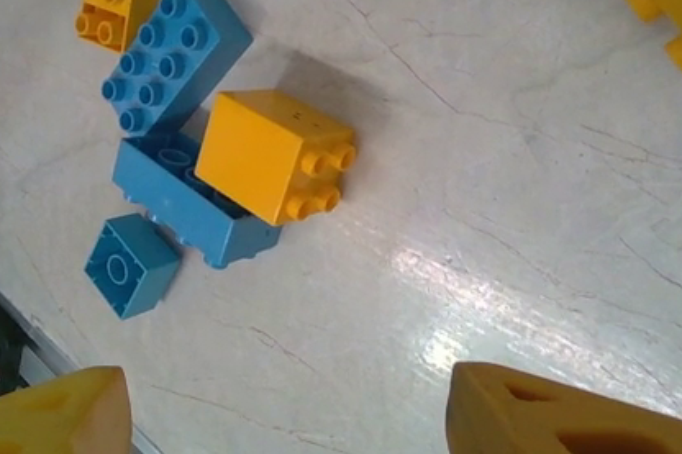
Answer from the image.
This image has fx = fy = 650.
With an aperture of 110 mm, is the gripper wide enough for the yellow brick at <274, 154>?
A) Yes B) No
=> A)
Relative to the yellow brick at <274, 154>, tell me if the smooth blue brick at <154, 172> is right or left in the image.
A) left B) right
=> A)
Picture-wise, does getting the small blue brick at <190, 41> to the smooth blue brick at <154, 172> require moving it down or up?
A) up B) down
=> B)
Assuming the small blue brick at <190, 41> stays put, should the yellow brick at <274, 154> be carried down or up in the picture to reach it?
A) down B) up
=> B)
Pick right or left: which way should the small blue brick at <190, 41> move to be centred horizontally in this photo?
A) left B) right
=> B)
